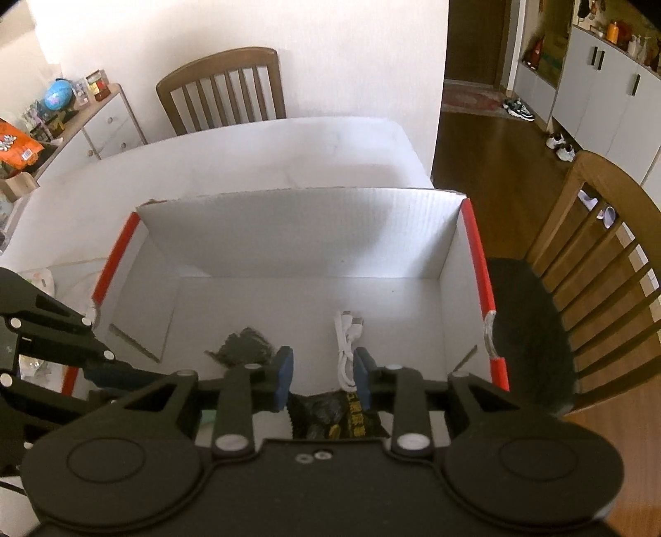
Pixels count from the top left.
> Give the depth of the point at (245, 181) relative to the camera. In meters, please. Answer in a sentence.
The camera sees the point at (245, 181) at a depth of 0.406 m.
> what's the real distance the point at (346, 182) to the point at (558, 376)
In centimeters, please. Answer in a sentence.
The estimated distance from the point at (558, 376) to the point at (346, 182) is 58.9 cm.
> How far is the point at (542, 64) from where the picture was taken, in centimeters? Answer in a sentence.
The point at (542, 64) lies at roughly 145.3 cm from the camera.
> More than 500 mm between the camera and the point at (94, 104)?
Yes
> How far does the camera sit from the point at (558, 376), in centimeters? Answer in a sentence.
Measured from the camera, the point at (558, 376) is 49.4 cm away.
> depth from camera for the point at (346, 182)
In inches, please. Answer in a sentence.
Looking through the camera, the point at (346, 182) is about 15.1 in away.
